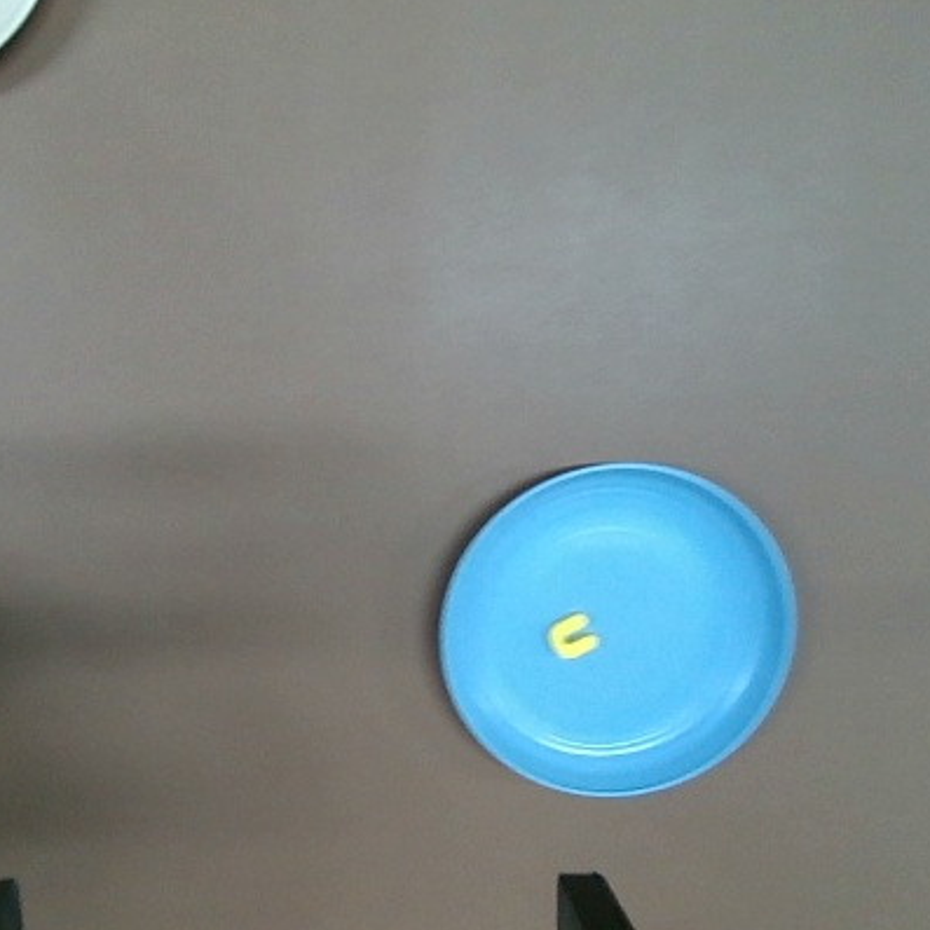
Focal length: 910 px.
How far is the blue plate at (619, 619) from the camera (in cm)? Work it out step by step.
True span: about 19.9 cm
Edges: (441, 630), (795, 630)
Apparent span = 795 - 441 = 354 px
Depth = focal length * true span / apparent span = 910 * 19.9 / 354 = 51.2 cm
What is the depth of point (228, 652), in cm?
55.0
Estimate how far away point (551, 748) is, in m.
0.54
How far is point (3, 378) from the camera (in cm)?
51.8
